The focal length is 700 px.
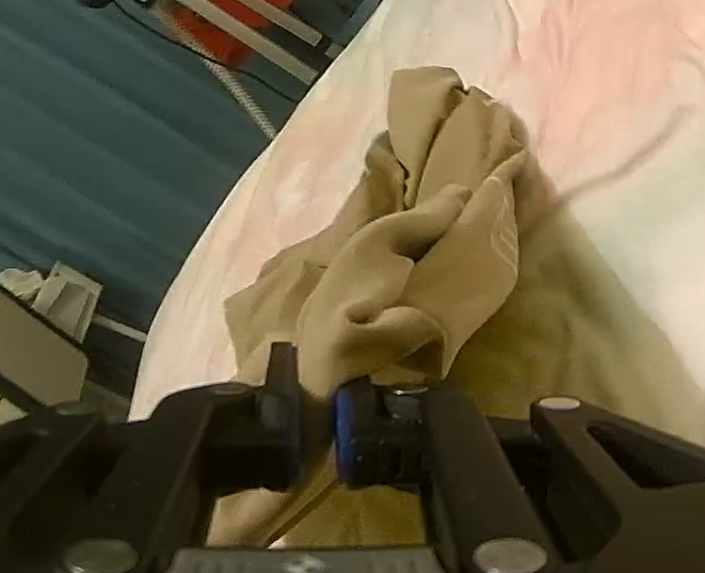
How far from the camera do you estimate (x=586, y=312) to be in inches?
10.95

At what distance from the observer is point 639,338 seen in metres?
0.25

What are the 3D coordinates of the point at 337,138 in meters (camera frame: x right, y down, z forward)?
(-0.013, -0.129, 0.600)

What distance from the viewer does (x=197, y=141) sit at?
1802mm

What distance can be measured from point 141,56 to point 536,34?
1.45 metres

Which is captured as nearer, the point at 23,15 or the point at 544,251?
the point at 544,251

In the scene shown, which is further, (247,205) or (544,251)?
(247,205)

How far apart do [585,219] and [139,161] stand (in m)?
1.69

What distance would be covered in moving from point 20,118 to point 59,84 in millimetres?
162

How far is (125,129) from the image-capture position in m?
1.77

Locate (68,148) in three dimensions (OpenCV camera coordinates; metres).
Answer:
(-0.781, -0.369, 1.783)

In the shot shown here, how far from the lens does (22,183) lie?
1.82 metres

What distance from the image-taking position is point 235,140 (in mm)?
1802

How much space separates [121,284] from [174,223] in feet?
0.91

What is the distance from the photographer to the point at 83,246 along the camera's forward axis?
195.1 centimetres

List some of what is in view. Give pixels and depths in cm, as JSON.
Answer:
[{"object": "grey box", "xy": [23, 349], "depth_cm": 144.4}]

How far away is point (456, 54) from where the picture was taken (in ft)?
1.65
